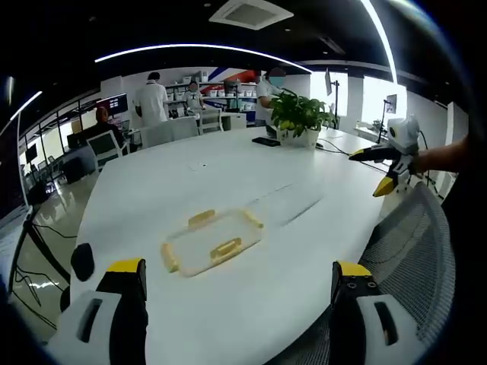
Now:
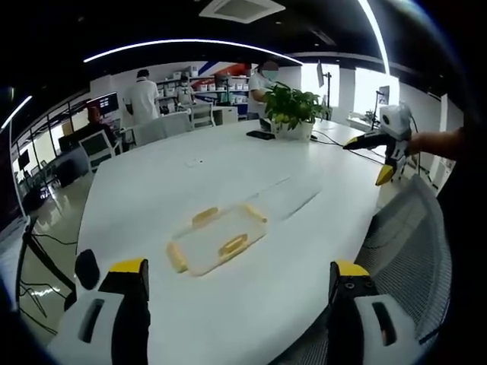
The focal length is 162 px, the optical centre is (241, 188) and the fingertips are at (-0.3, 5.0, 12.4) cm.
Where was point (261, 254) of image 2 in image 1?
[255, 259]
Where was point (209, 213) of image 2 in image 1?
[206, 215]
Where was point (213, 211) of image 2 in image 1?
[210, 213]
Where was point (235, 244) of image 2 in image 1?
[228, 247]
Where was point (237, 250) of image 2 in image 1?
[231, 253]
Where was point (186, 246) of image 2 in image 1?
[179, 247]
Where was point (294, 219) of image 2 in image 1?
[292, 225]
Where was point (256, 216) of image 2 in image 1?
[252, 221]
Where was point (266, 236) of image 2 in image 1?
[262, 242]
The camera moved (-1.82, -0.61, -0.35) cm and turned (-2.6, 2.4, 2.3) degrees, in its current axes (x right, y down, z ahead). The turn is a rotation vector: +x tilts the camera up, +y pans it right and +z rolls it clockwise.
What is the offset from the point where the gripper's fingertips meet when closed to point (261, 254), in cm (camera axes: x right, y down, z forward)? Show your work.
Same point in image 1: (255, 259)
Lens distortion: too large to triangulate
Estimated depth: about 26.9 cm
Right of the camera: about 3.6 cm
Down from the camera: about 11.8 cm
Offset = (right, down, depth) - fingertips = (3.6, 11.8, 26.9) - (-0.3, 5.0, 12.4) = (3.9, 6.8, 14.5) cm
Would the fingertips close on that exact spot? no
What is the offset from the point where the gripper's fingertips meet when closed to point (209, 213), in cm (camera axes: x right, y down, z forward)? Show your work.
Same point in image 1: (206, 215)
Lens distortion: small
Corrected for the turn = (206, 215) rotated by (2.6, -2.4, -2.3) degrees = (200, 209)
Disparity in x = 200 - 209 = -9 px, too small to triangulate
Estimated depth: about 32.9 cm
Right of the camera = (x - centre x) * depth / focal length = (209 - 241) * 32.9 / 162 = -6.5 cm
Down from the camera = (y - centre y) * depth / focal length = (213 - 188) * 32.9 / 162 = 5.1 cm
Offset = (right, down, depth) - fingertips = (-6.5, 5.1, 32.9) - (-0.3, 5.0, 12.4) = (-6.2, 0.1, 20.5) cm
Would the fingertips close on that exact spot? no
